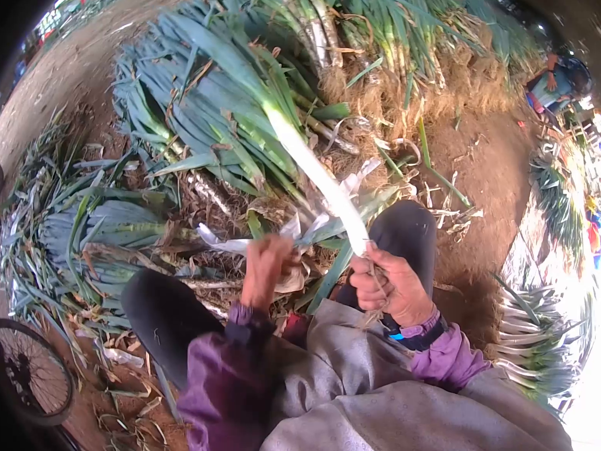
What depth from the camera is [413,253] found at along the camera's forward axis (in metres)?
0.393

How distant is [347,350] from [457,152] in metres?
1.117

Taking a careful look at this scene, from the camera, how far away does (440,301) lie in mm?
758

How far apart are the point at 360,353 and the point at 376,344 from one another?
0.035 metres

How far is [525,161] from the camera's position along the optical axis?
3.721 feet

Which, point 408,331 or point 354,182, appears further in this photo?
point 354,182

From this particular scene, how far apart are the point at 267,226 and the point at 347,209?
1.234 feet

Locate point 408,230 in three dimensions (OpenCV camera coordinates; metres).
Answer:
(0.201, 0.009, 0.407)

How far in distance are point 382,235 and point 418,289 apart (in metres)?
0.160

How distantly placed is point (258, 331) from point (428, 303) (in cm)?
25.1

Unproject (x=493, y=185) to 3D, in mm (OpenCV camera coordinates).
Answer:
(1029, -227, 951)

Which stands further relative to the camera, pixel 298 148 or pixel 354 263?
pixel 298 148

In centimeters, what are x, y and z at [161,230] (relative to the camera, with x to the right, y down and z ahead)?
(-38.3, 1.0, 56.9)

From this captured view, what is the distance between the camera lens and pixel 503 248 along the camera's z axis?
877 millimetres

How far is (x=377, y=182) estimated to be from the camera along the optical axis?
0.634 meters

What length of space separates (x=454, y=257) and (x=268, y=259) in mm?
826

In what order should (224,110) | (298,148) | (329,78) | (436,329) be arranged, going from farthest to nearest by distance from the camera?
(329,78)
(224,110)
(298,148)
(436,329)

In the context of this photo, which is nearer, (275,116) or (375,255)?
(375,255)

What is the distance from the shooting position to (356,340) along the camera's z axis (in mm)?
343

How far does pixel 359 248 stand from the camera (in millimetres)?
318

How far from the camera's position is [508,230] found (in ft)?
3.007

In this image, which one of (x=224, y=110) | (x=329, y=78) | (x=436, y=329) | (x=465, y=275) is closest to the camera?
(x=436, y=329)

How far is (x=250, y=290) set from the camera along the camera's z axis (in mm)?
315
